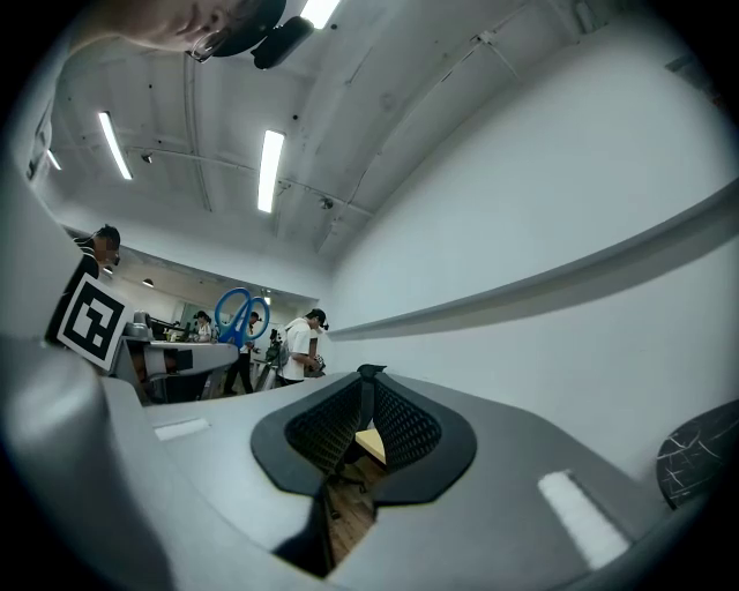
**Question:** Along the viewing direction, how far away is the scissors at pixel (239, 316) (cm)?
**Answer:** 20 centimeters.

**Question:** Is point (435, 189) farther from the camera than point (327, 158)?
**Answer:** No.

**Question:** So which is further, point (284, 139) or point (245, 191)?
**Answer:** Point (245, 191).

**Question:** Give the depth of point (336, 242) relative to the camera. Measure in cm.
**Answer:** 308 centimeters.

